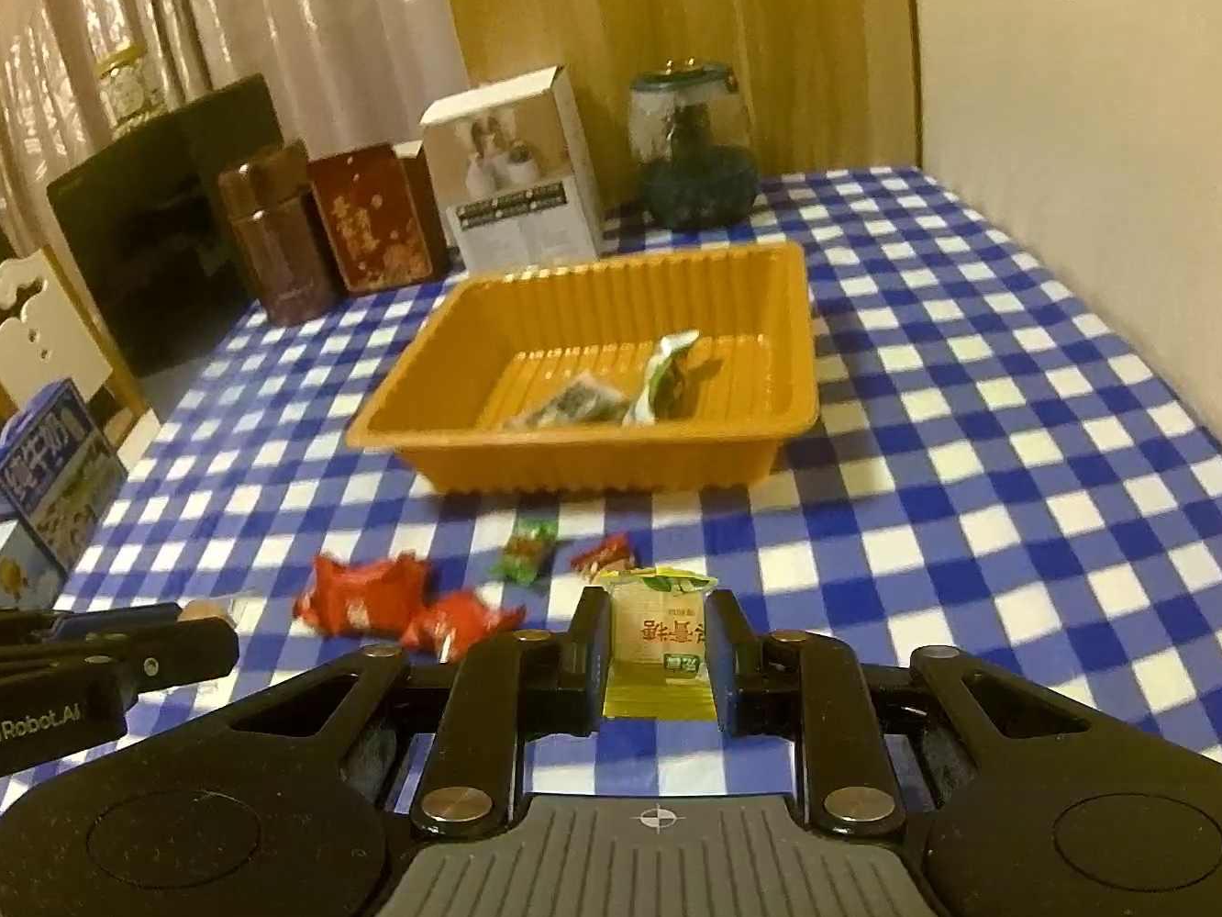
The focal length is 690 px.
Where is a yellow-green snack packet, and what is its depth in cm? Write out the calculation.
Pixel: (660, 624)
Edge pixels: (655, 567), (656, 720)
Size in the image = √((656 − 655)² + (720 − 567)²) = 153 px
Actual size ≈ 3.1 cm
Depth = focal length × actual size / size in the image = 690 × 3.1 / 153 = 14.0 cm
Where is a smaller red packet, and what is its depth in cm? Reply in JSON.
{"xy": [462, 621], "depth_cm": 30.6}
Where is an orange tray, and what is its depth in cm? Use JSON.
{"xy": [439, 395], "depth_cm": 45.8}
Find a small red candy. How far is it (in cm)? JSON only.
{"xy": [606, 551], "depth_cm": 34.9}
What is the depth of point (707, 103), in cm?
58.6
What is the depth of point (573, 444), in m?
0.360
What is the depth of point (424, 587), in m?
0.350
